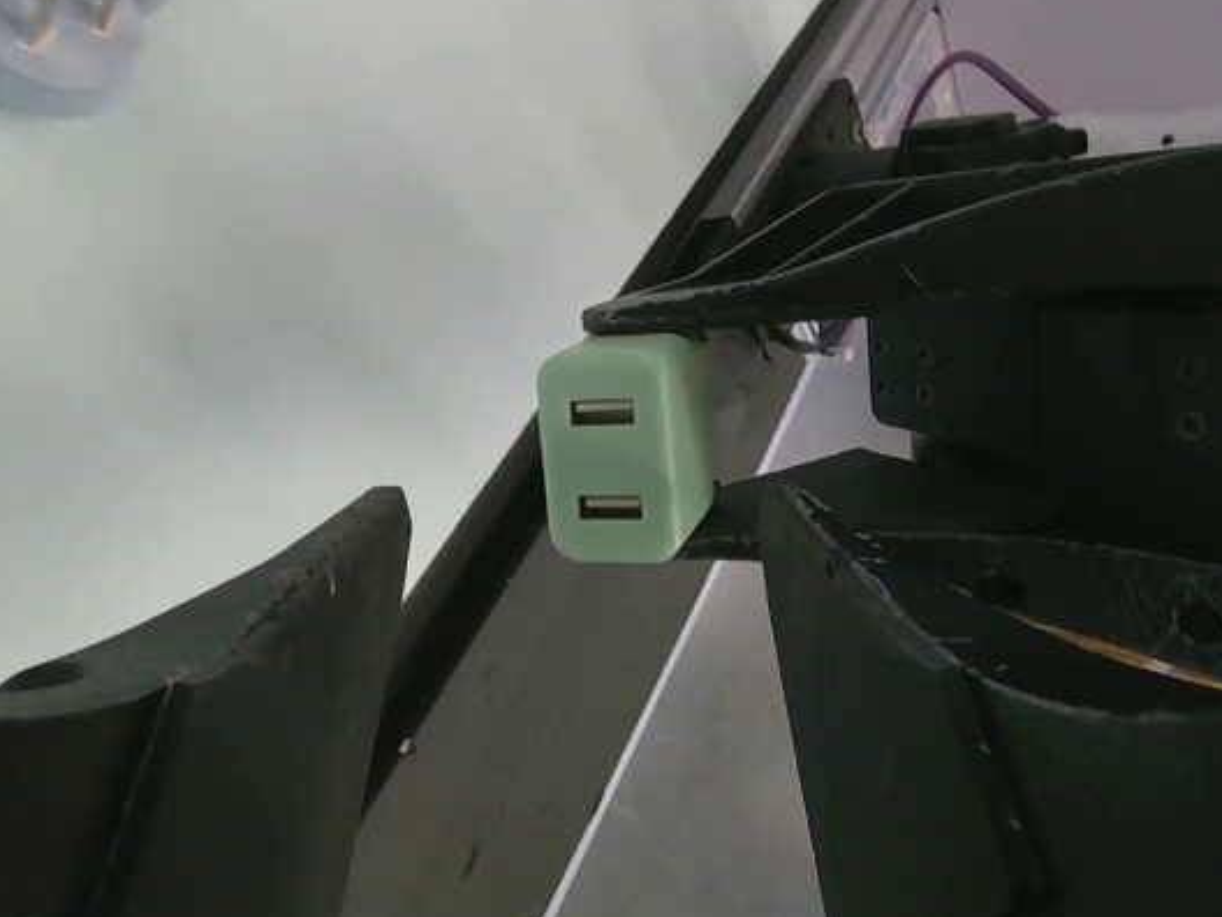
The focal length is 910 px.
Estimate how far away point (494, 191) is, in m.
0.35
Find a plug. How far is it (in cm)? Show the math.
Position in the image: (630, 452)
Endpoints: (622, 340), (631, 564)
Size in the image = √((631 − 622)² + (564 − 340)²) = 224 px
True size ≈ 4.3 cm
Distance from the camera = focal length × true size ÷ size in the image = 910 × 4.3 ÷ 224 = 17.5 cm
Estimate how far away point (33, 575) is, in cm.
22.8
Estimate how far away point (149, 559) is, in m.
0.25
